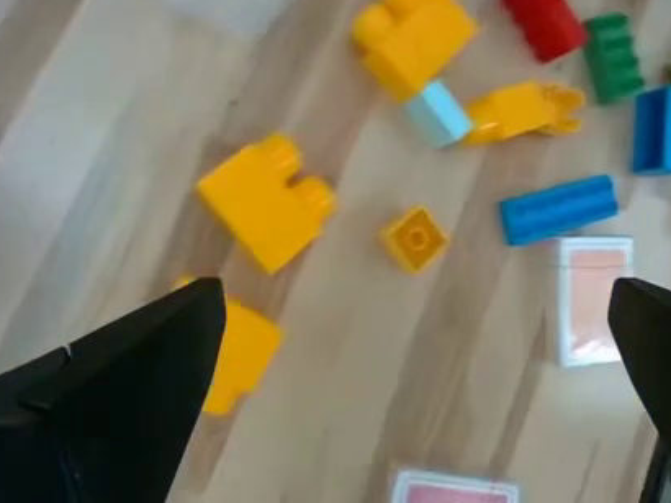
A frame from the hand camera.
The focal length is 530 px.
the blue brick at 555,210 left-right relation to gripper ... right
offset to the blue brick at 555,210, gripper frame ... right by 11.9 cm, then down by 7.3 cm, then forward by 26.2 cm
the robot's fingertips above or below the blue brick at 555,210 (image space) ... below
